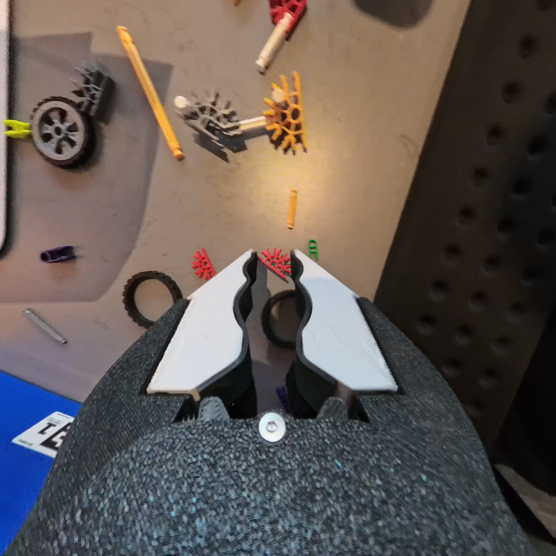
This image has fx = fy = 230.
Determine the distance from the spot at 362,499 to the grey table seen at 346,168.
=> 16.4 cm
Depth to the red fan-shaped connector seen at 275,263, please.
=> 16.6 cm
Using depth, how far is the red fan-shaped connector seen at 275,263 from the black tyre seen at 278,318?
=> 4.2 cm
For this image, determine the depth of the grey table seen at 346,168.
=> 15.6 cm
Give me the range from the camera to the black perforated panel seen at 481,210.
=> 13.2 cm
